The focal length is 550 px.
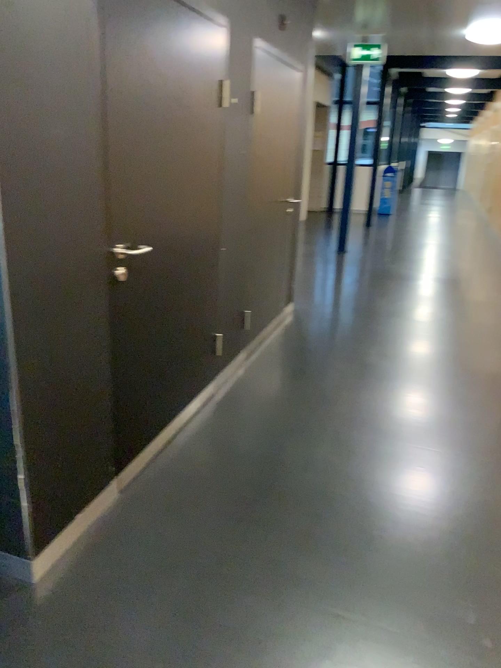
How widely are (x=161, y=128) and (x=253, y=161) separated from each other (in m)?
1.29

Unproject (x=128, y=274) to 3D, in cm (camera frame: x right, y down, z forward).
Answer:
(-47, -20, 214)

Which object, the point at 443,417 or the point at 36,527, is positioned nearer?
the point at 36,527

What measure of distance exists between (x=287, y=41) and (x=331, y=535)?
10.5ft

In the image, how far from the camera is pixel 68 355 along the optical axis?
1833 mm

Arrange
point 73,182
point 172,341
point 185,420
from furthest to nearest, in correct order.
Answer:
point 185,420
point 172,341
point 73,182

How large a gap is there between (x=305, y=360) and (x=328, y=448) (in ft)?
3.84

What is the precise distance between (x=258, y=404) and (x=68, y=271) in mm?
1674

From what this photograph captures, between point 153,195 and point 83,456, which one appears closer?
point 83,456

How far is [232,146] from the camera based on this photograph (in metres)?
2.99

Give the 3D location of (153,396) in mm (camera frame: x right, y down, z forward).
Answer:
(-435, 319, 2523)

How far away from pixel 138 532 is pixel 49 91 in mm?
1538

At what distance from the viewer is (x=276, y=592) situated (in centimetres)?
184

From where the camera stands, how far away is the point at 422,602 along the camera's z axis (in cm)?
182

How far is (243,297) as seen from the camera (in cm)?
362

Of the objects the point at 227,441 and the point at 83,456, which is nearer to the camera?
the point at 83,456

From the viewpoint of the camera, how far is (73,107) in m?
1.68

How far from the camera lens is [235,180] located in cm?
309

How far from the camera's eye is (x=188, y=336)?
2.81 metres

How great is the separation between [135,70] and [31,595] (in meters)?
1.81

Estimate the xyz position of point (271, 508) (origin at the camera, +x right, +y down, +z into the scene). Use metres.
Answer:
(0.09, 0.75, 2.27)

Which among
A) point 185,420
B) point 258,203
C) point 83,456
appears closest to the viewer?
point 83,456

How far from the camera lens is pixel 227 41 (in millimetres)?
2777
